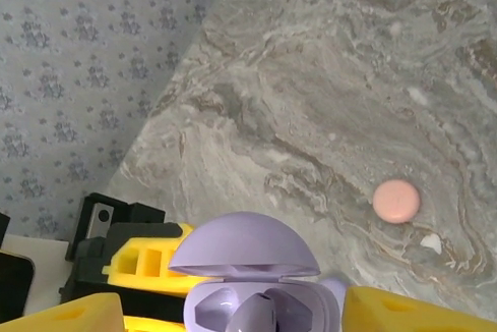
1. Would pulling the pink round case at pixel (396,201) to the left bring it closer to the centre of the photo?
Yes
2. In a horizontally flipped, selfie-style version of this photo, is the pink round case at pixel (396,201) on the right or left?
Left
